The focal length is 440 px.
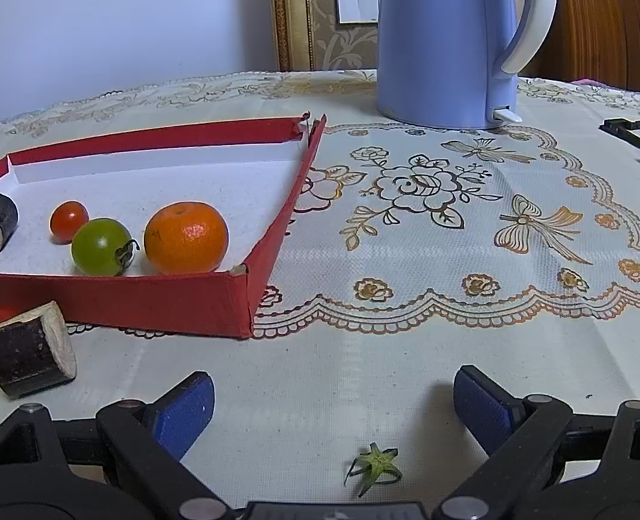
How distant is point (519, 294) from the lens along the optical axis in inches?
7.68

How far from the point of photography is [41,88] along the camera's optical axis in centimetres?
86.4

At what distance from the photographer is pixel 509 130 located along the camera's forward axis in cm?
38.3

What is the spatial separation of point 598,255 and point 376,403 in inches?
6.17

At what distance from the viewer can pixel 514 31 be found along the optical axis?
1.110ft

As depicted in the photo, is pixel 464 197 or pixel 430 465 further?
pixel 464 197

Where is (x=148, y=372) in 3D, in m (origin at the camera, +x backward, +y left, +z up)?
(-0.172, 0.071, -0.046)

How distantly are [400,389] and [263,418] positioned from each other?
5.1 cm

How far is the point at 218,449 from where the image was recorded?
0.462ft

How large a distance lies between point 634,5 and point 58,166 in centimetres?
122.2

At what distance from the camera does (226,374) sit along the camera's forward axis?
16.9 centimetres

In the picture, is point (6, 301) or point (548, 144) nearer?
point (6, 301)

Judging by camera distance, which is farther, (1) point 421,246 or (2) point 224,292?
(1) point 421,246

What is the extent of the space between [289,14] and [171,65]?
0.972 feet

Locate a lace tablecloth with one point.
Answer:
[460, 292]

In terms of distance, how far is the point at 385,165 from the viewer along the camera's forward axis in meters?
0.321

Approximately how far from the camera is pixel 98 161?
345 millimetres

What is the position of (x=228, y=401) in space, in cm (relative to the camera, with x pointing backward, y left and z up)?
(-15.9, 3.4, -5.2)
